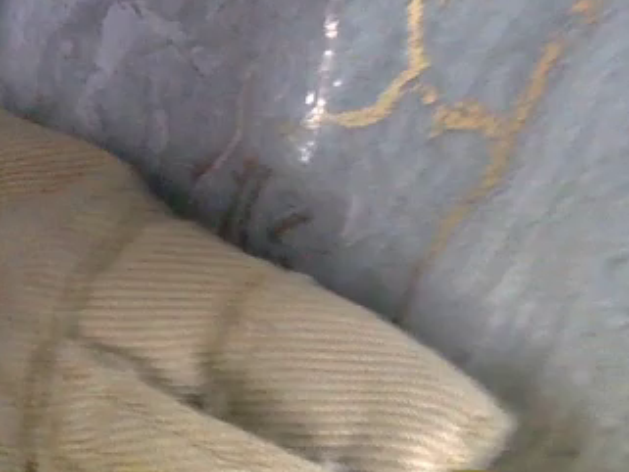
Question: camera to pixel 424,173 distance pls
Answer in centimetres. Roughly is fine. Say it as you would aloud.
Answer: Ten centimetres

Question: camera to pixel 16,102 longer than camera to the trousers near 263,384?
Answer: Yes

Question: How far back from the lens is pixel 508,457? Answer in centimetres. Roughly is fine. Say it as you would aloud.
Answer: Ten centimetres

Question: How far back from pixel 488,136 is pixel 108,89 along the optical axis? Answer in centimetres. Roughly is fine. Say it as you would aloud.
Answer: Three centimetres

Question: What's the camera depth reading for pixel 212,298? Answer in centimetres. Roughly is fine. Say it as you would aloud.
Answer: Ten centimetres

